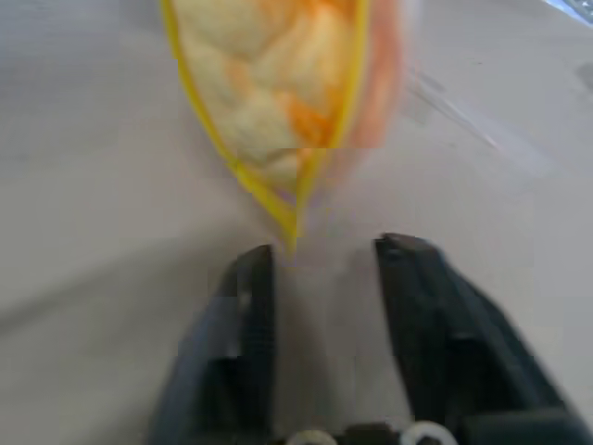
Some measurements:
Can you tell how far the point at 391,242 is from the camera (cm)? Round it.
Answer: Around 9 centimetres.
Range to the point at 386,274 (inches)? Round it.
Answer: Looks like 3 inches.
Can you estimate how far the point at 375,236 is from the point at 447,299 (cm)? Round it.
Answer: Roughly 4 centimetres.
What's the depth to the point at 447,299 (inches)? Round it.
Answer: Roughly 3 inches.
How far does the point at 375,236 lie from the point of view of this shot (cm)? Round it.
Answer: That's 11 centimetres.
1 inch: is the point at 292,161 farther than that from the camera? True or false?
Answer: True.
